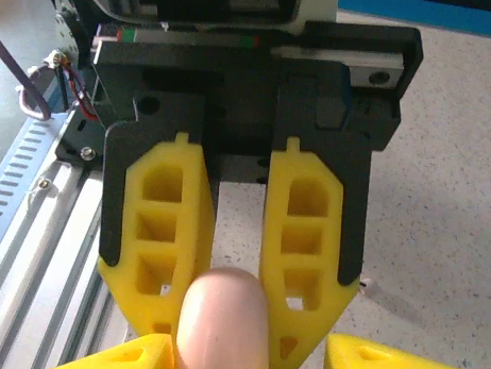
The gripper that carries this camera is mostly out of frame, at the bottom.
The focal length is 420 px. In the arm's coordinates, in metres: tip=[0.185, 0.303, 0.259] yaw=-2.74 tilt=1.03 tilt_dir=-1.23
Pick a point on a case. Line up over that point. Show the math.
Case: at (220, 365)
Going straight down, the gripper lands at: (249, 354)
Offset right in the image ≈ -0.007 m
Offset up in the image ≈ -0.004 m
Image right, in the arm's axes = (cos(yaw), sin(yaw)) = (cos(-2.74), sin(-2.74)) = (-0.920, -0.391)
Image up, in the arm's axes = (-sin(yaw), cos(yaw)) = (0.391, -0.920)
Move = offset right × image right + offset up × image up = -0.007 × (-0.920, -0.391) + (-0.004) × (0.391, -0.920) = (0.005, 0.006) m
Goal = tip + move = (0.185, 0.303) + (0.005, 0.006) = (0.190, 0.309) m
Length of the move = √(0.005² + 0.006²) = 0.008 m
Lined up before the move (within 0.02 m)? 0.008 < 0.02, so yes
